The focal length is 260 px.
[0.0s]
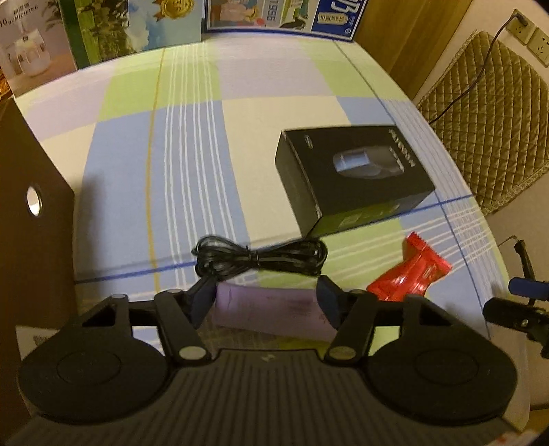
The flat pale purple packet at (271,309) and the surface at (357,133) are 0.16 metres apart.
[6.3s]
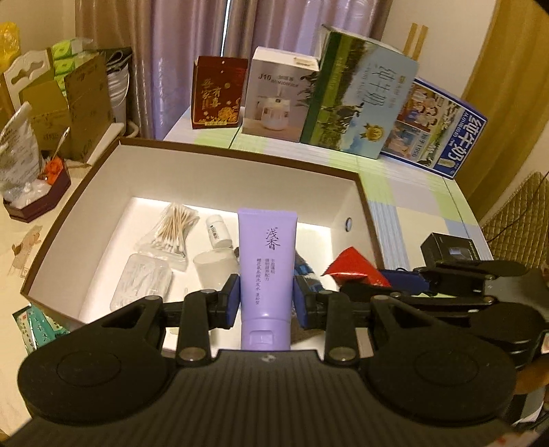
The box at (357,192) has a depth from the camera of 0.32 metres.
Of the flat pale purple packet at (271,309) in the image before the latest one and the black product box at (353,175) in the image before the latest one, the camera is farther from the black product box.
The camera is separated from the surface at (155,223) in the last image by 0.36 metres.
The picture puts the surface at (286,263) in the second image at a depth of 0.15 metres.
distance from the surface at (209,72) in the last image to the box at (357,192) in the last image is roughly 0.37 metres
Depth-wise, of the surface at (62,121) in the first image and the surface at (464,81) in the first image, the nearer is the surface at (62,121) in the first image.
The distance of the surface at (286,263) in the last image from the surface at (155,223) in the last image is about 0.27 metres.
